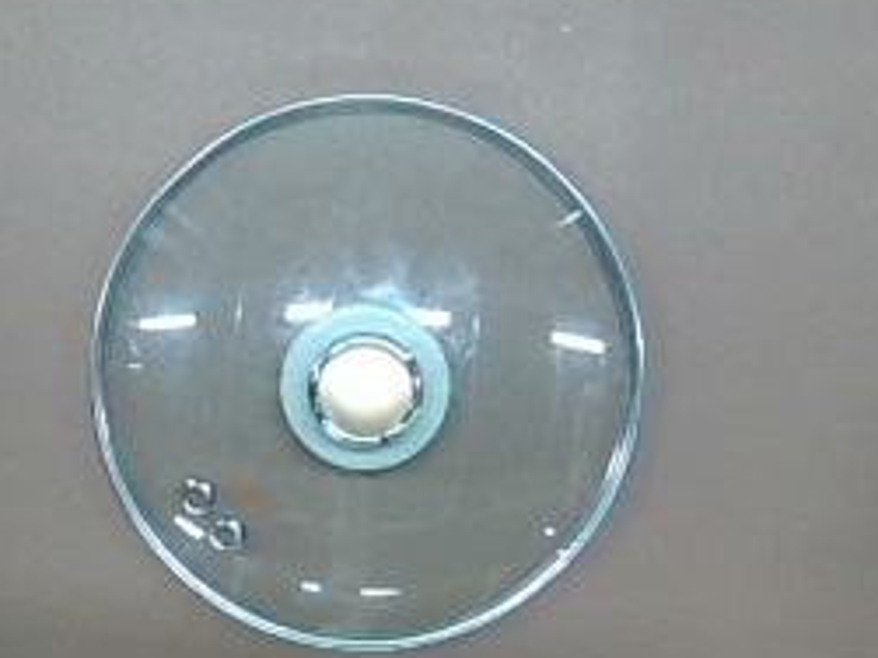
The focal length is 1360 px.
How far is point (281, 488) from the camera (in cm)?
60.1
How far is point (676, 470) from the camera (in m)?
0.599
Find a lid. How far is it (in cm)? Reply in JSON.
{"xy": [369, 365], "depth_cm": 57.5}
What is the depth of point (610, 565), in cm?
60.5
